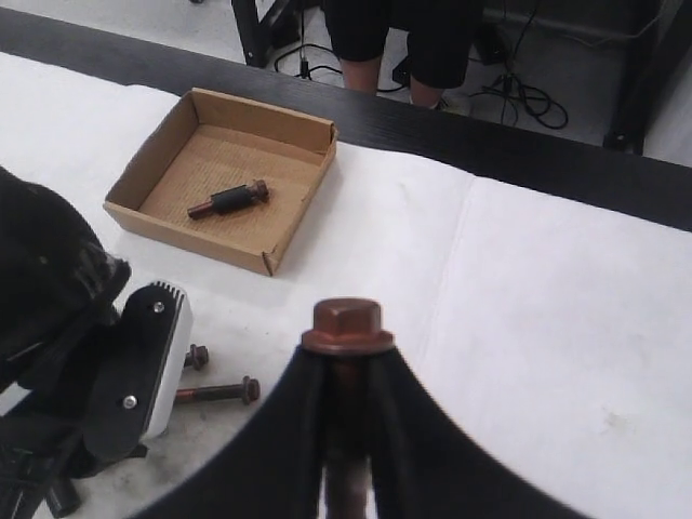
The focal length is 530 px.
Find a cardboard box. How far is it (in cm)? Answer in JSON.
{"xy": [261, 118], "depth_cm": 52.1}
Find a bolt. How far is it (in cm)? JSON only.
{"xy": [346, 322], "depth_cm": 11.0}
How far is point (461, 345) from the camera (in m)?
0.417
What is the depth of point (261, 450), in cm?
7.5
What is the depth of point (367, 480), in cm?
11.3
